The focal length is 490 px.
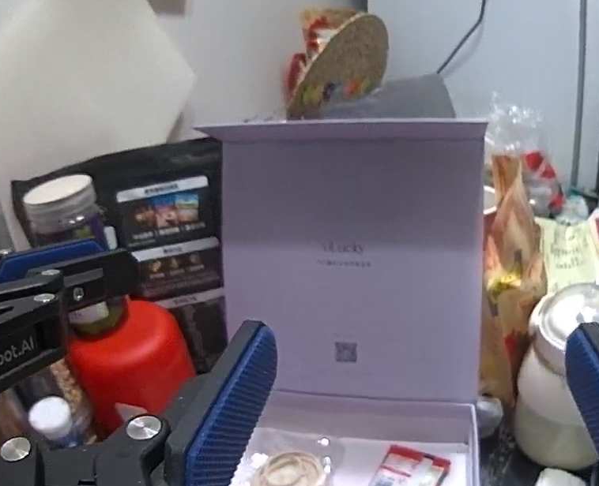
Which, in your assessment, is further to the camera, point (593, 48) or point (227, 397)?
point (593, 48)

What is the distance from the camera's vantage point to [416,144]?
1.203ft

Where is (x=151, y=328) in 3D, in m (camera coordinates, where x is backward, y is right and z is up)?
(-0.380, -0.122, -0.070)

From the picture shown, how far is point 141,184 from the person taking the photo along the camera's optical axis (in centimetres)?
42.3

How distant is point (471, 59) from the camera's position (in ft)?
2.909

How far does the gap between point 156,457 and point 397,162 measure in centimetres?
32.0

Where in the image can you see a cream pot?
[570,383]

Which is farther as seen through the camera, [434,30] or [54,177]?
[434,30]

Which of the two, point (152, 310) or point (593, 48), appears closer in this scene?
point (152, 310)

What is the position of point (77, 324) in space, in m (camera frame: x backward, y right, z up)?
(-0.361, -0.181, -0.067)

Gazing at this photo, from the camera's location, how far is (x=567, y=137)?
853 millimetres

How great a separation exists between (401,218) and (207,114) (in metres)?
0.451

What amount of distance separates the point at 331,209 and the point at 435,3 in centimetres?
70.2

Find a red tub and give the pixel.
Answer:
[131, 359]

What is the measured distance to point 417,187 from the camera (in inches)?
14.61

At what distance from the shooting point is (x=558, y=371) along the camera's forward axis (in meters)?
0.310

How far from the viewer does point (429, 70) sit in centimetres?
94.2

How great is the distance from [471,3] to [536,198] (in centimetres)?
44.3

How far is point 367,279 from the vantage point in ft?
1.288
